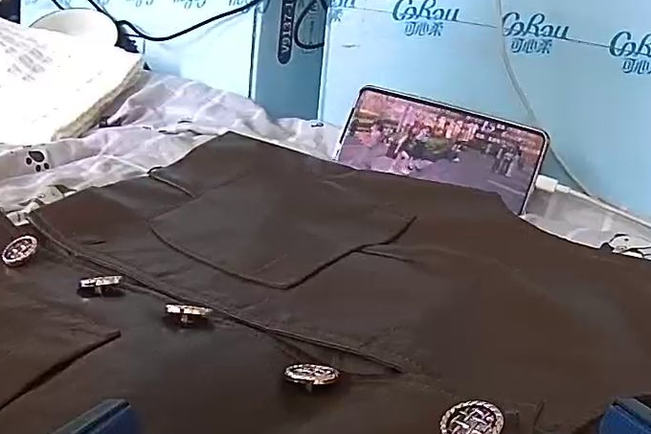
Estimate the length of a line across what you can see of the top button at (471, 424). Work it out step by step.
Actual size ≈ 2.1 cm
Edge pixels: (439, 424), (504, 424)
Apparent size = 504 − 439 = 65 px
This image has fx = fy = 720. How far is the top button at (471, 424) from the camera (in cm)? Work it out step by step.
Depth = focal length × actual size / apparent size = 720 × 2.1 / 65 = 23.3 cm
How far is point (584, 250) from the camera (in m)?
0.387
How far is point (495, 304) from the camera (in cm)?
32.1
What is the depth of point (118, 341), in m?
0.262
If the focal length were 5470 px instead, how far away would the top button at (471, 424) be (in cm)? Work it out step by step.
Depth = focal length × actual size / apparent size = 5470 × 2.1 / 65 = 176.7 cm
